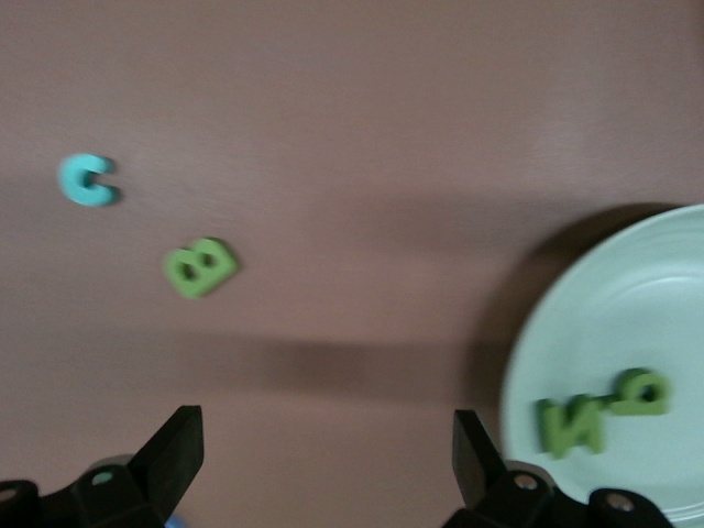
You're looking through the wrist camera. How would you move to aim straight at the loose green letter? In cm, please. Digits only. Positive means right and up.

(-6.8, 5.8)

Checking: how far is the loose green letter from my camera right now? In cm, please. Digits only.

21.4

